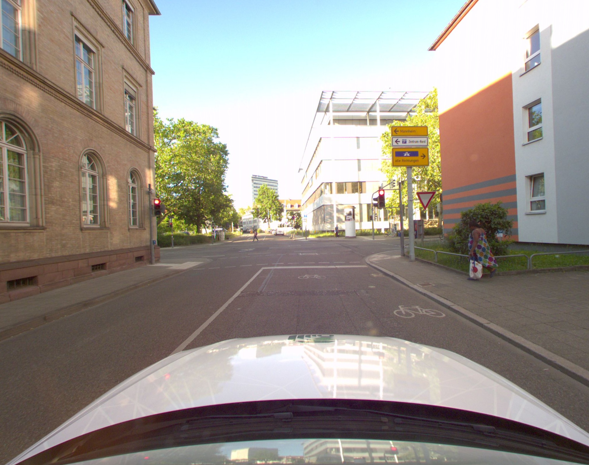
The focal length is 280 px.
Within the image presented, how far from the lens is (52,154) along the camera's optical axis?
866 centimetres

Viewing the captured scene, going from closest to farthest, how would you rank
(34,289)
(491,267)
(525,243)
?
(491,267), (34,289), (525,243)

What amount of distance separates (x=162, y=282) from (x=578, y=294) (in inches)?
428

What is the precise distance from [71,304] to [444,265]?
33.5ft

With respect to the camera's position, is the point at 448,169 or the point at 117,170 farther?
the point at 448,169

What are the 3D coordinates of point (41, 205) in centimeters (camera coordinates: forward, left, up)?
(820, 703, 74)

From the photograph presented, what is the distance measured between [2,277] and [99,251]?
3.88 m

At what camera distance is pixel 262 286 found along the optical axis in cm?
765

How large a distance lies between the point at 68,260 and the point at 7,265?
1.94 metres

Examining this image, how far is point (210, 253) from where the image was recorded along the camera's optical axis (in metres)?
20.5

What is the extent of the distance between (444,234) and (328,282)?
6517mm

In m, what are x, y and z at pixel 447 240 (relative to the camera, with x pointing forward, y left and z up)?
(10.99, -6.18, -0.32)

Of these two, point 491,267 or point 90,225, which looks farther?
point 90,225

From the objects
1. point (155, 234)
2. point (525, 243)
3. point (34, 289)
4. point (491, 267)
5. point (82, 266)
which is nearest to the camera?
point (491, 267)

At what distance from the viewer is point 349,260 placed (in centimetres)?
1313

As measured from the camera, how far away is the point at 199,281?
956cm

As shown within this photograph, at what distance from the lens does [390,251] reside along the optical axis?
16.9m

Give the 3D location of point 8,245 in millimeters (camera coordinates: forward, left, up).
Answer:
(7214, 6940, -319)

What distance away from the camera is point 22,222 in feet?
25.7

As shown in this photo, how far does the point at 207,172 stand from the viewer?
1338 inches

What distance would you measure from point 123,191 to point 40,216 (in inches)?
177

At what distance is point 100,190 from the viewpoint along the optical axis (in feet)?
36.4

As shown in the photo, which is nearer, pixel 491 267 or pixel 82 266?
pixel 491 267
